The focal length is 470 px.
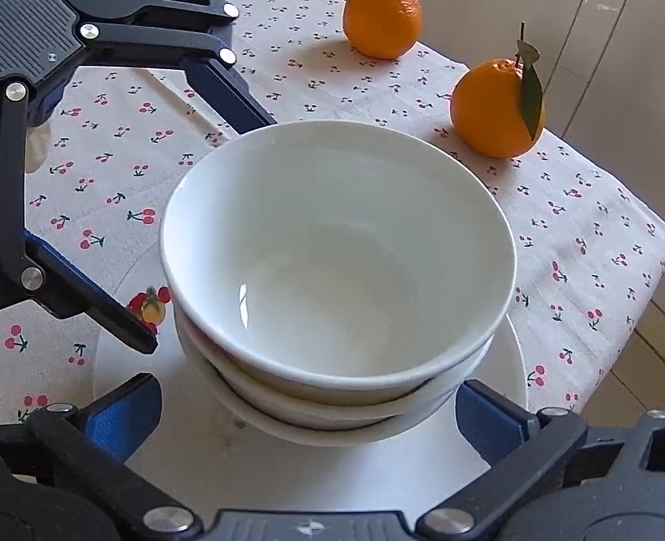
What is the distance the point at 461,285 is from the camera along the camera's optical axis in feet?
0.433

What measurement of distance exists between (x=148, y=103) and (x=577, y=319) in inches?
14.34

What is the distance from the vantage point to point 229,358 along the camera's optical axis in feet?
0.392

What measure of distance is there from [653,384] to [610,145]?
0.560 m

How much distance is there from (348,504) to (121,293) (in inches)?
6.07

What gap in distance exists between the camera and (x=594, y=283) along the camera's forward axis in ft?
1.023

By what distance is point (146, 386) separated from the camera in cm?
11.5

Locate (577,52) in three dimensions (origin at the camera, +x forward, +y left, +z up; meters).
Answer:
(0.846, -0.528, 0.463)

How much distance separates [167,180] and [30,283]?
0.186 metres

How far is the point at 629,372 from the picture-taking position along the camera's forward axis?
3.061 feet

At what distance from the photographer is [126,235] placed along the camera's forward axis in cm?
26.6

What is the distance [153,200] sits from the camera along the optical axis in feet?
0.941

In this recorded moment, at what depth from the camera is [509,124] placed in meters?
0.339

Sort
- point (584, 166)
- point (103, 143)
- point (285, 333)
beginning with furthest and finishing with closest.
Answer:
point (584, 166), point (103, 143), point (285, 333)

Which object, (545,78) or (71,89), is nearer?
(71,89)

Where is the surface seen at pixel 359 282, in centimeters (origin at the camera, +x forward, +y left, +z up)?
(15.6, -0.9, -0.4)

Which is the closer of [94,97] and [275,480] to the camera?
[275,480]

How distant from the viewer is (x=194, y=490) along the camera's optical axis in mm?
170

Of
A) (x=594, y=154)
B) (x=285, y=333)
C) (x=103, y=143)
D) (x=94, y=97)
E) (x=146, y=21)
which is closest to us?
(x=285, y=333)

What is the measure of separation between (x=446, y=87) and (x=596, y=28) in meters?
0.635

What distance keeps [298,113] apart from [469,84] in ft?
0.460

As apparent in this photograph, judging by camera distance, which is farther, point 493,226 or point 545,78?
point 545,78

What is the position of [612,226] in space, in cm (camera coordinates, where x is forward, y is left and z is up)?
(35.7, -24.0, 3.7)
